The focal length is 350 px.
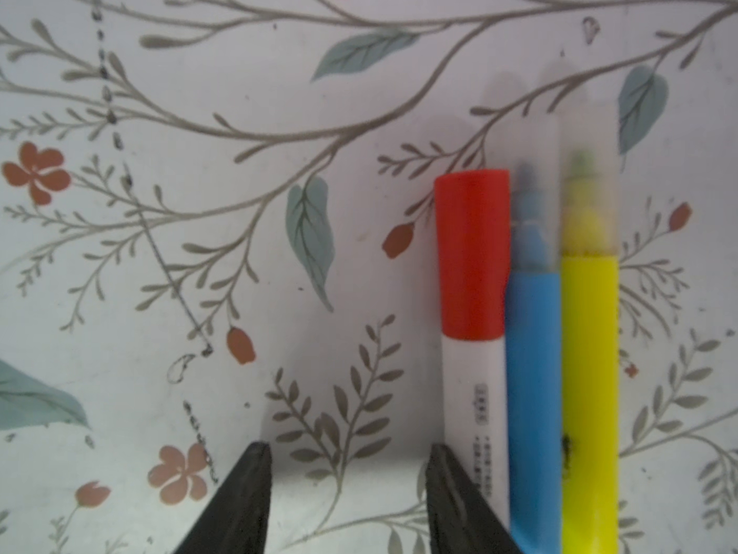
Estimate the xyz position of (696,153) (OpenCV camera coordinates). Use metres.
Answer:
(0.096, -0.034, 0.107)

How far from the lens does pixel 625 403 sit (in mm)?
113

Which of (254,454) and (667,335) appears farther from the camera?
(667,335)

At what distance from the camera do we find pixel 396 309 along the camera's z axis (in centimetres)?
9.9

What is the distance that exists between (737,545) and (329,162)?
17.3 cm

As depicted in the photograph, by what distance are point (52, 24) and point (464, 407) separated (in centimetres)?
13.4

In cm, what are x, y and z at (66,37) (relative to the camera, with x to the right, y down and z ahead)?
(-7.4, -5.5, 7.9)

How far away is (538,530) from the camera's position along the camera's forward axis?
97mm

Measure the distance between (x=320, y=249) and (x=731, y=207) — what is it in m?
0.123

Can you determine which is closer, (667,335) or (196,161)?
(196,161)

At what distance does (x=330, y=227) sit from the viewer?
94 mm

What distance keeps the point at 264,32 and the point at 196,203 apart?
1.74 inches

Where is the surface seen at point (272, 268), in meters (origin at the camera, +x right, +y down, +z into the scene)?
(-0.026, -0.002, 0.093)

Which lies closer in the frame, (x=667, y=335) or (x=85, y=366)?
(x=85, y=366)

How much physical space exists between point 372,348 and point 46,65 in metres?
0.106

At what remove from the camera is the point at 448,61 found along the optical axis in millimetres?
94

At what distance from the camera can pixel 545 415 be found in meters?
0.094

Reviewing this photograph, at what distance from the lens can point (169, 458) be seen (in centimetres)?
9.4

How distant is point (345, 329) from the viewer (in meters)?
0.098

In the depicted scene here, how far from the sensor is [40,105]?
0.080m

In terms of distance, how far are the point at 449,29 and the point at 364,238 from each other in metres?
0.057
